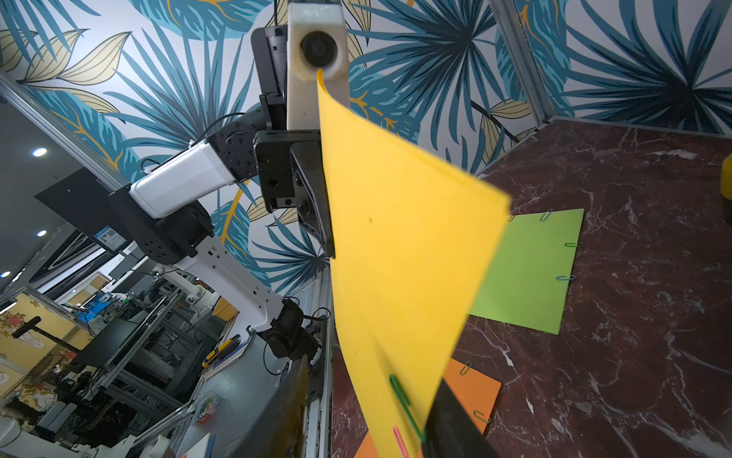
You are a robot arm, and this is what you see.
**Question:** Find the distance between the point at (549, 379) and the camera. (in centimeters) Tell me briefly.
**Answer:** It's roughly 29.7 centimeters from the lens.

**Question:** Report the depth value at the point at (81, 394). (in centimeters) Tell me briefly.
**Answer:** 184.2 centimeters.

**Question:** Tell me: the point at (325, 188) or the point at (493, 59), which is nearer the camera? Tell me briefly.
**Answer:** Closer: the point at (325, 188)

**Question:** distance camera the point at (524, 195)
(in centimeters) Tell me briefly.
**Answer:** The depth is 52.2 centimeters.

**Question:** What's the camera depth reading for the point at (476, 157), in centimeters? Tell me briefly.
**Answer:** Around 74.4 centimeters.

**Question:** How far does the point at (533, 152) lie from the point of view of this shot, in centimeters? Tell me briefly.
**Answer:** It's about 59.4 centimeters away.

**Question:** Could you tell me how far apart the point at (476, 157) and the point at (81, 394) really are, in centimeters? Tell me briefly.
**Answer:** The distance is about 289.9 centimeters.

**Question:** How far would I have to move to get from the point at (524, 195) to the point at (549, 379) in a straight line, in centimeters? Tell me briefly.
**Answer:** It comes to 33.6 centimeters.

